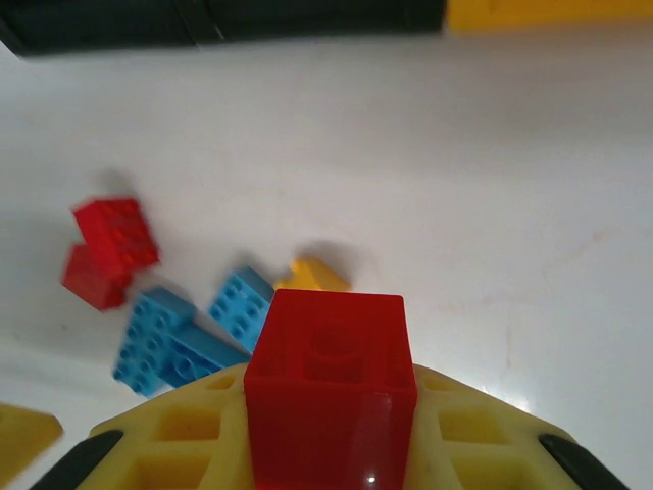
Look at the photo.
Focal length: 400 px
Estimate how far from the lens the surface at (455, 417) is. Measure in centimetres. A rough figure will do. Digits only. 7
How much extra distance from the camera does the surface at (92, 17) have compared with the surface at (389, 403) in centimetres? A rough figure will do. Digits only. 13
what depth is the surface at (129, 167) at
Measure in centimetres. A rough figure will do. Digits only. 26
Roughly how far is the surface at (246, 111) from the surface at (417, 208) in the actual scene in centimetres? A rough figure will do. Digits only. 11
